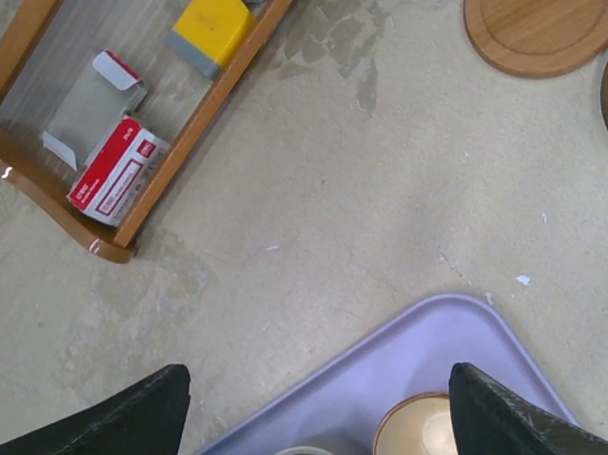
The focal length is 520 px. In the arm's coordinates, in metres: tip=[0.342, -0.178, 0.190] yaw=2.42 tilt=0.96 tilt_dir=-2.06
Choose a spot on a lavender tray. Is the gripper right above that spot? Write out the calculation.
Lavender tray: pixel (406, 358)
Going straight down, the gripper lands at: (415, 356)
Offset right in the image ≈ -0.005 m
Offset up in the image ≈ -0.002 m
Image right, in the arm's axes = (cos(yaw), sin(yaw)) = (cos(2.42), sin(2.42)) = (-0.751, 0.661)
Image up, in the arm's axes = (-sin(yaw), cos(yaw)) = (-0.661, -0.751)
Move = offset right × image right + offset up × image up = -0.005 × (-0.751, 0.661) + (-0.002) × (-0.661, -0.751) = (0.005, -0.002) m
Goal = tip + move = (0.342, -0.178) + (0.005, -0.002) = (0.347, -0.180) m
Distance to move = √(0.005² + (-0.002)²) = 0.005 m
Lined up (within 0.02 m)? 0.005 < 0.02, so yes
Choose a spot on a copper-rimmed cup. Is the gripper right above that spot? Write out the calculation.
Copper-rimmed cup: pixel (414, 451)
Going straight down, the gripper lands at: (415, 356)
Offset right in the image ≈ 0.005 m
Offset up in the image ≈ -0.049 m
Image right, in the arm's axes = (cos(yaw), sin(yaw)) = (cos(2.42), sin(2.42)) = (-0.751, 0.661)
Image up, in the arm's axes = (-sin(yaw), cos(yaw)) = (-0.661, -0.751)
Move = offset right × image right + offset up × image up = 0.005 × (-0.751, 0.661) + (-0.049) × (-0.661, -0.751) = (0.029, 0.040) m
Goal = tip + move = (0.342, -0.178) + (0.029, 0.040) = (0.371, -0.138) m
Distance to move = √(0.029² + 0.040²) = 0.049 m
Lined up (within 0.02 m)? 0.049 ≥ 0.02, so no
